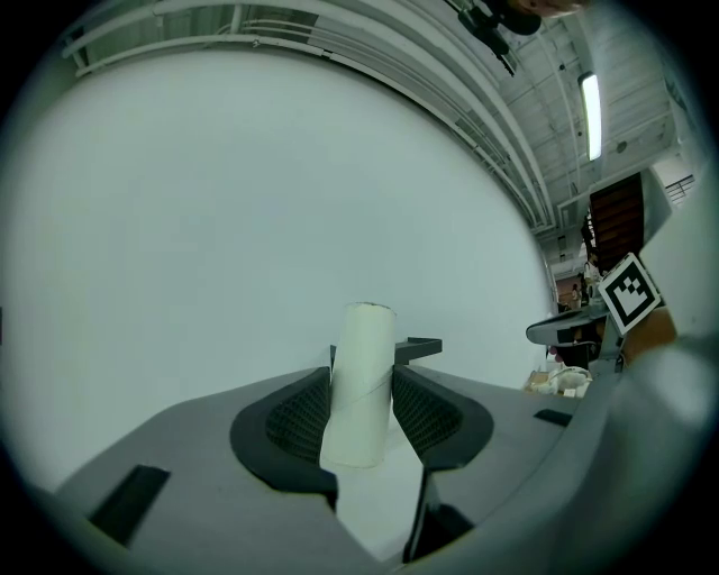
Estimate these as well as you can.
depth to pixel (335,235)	32 cm
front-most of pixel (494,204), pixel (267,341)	pixel (267,341)
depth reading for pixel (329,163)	36 cm
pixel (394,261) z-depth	38 cm
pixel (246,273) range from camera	24 cm
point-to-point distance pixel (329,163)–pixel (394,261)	29 cm
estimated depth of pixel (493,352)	54 cm
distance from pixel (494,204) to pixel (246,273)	153 cm
